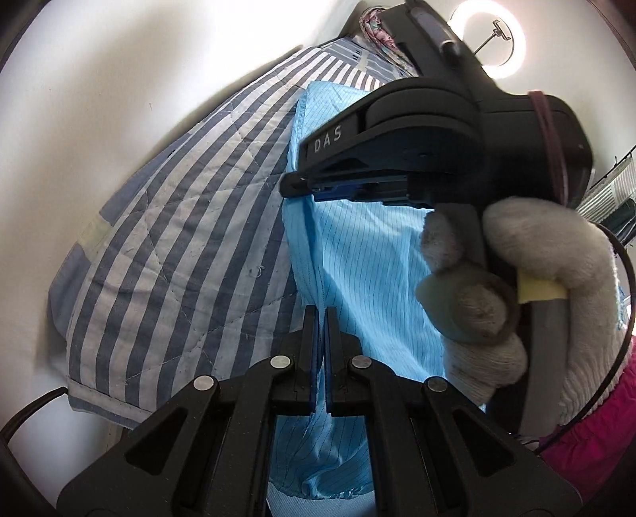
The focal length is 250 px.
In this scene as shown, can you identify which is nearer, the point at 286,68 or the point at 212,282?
the point at 212,282

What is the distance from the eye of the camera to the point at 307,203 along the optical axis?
0.585 feet

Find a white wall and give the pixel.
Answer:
[119, 80]

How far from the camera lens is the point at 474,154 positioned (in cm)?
6.6

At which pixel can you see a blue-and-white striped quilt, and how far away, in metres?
(179, 222), 0.157 metres

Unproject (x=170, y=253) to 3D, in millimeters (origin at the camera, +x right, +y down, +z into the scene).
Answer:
(-101, 2, 145)

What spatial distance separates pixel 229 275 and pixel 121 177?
13.3 cm

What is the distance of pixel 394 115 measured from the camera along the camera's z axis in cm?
7.4

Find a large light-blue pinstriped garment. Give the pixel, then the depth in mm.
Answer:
(358, 255), 214 mm

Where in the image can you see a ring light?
[492, 35]

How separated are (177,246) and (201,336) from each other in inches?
2.49

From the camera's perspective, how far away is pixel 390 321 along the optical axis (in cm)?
21.2

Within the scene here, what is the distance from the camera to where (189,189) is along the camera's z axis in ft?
0.56

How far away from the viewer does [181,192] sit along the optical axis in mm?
166

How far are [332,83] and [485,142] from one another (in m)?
0.39

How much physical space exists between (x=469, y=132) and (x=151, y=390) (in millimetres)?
198

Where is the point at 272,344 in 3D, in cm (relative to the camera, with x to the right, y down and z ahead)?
(-3.1, 6.1, 15.1)

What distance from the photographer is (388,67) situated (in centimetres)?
80.3

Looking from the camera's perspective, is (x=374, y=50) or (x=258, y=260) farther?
(x=374, y=50)

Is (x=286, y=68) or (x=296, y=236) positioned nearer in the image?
(x=296, y=236)

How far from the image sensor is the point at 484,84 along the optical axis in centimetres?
6.0
